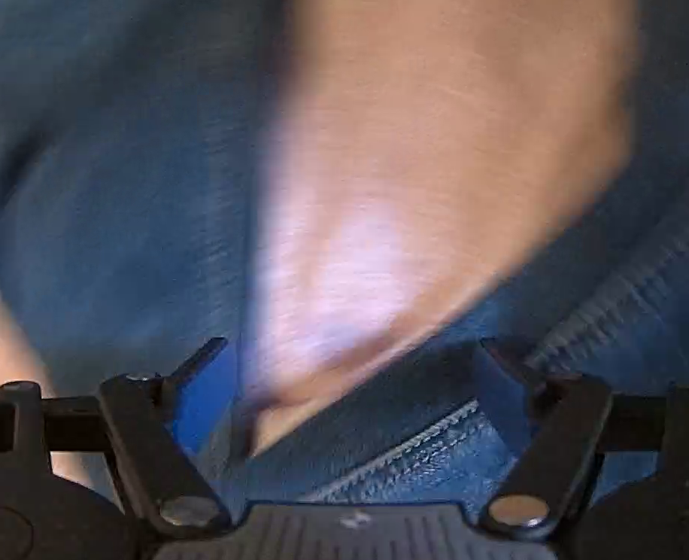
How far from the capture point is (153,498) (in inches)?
2.62

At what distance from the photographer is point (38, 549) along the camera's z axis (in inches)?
2.06

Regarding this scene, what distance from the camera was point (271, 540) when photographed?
61mm

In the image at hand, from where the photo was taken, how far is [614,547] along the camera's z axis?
5.4 centimetres

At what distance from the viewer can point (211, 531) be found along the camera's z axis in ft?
0.20

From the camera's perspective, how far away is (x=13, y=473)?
0.07 metres

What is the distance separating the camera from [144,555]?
5.7cm

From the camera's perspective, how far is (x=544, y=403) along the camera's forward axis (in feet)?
0.32

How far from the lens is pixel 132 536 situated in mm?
58
